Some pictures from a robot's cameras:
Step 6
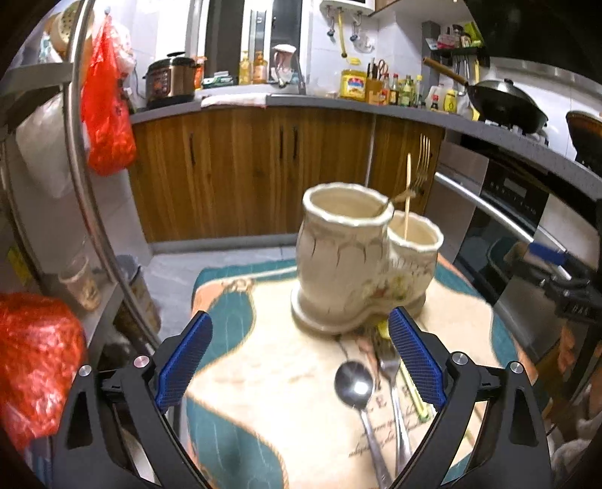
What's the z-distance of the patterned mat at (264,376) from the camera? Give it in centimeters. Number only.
21.2

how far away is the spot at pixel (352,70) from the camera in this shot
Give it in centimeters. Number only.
108.4

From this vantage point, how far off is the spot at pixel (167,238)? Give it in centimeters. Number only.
111.7

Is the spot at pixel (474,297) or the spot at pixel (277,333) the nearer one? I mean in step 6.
spot at pixel (277,333)

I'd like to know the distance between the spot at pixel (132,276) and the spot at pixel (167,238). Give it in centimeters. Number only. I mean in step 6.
53.4

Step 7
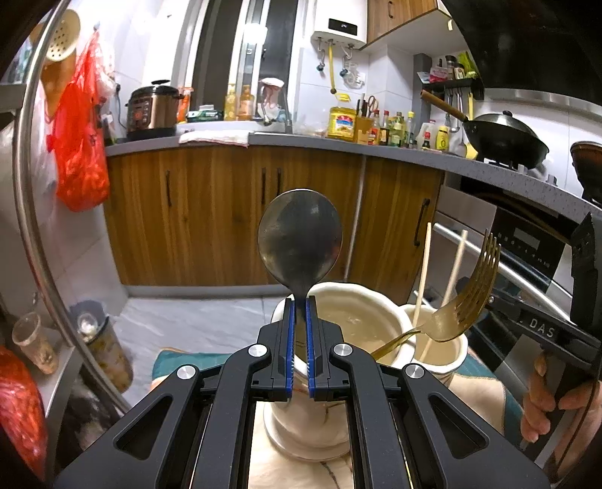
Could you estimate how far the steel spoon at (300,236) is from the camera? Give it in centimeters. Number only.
10.6

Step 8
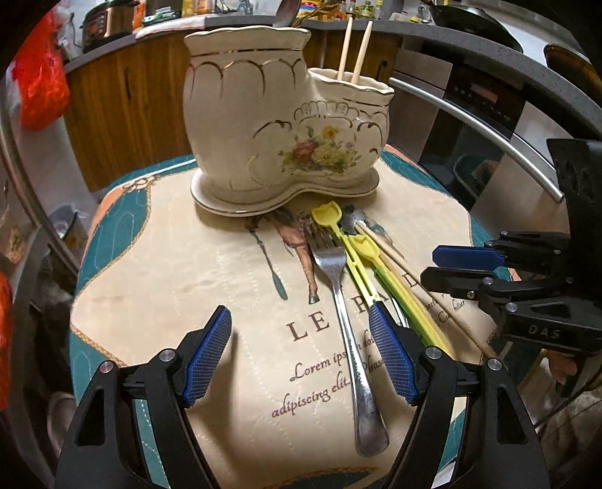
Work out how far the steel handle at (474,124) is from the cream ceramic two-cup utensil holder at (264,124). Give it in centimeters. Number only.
40.9

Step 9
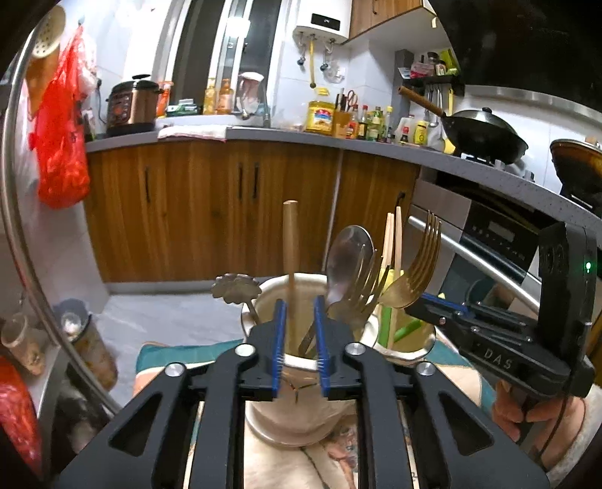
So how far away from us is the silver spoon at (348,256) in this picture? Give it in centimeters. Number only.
14.5

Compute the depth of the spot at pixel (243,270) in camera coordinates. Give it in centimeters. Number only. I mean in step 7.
107.3

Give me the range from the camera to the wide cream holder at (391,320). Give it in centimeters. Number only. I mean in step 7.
13.3

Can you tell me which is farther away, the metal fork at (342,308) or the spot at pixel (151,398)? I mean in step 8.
metal fork at (342,308)

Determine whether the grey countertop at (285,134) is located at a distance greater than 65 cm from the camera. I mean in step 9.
yes

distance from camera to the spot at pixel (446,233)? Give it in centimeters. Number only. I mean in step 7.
48.7

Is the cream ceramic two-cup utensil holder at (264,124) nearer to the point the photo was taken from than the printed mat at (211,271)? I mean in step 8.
yes

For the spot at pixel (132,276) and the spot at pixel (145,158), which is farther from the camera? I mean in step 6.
spot at pixel (145,158)

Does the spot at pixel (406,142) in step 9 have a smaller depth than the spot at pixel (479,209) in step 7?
no

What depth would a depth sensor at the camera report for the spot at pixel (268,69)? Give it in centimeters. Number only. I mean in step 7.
126.3

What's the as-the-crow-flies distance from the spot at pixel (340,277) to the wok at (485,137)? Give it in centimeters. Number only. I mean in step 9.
75.6

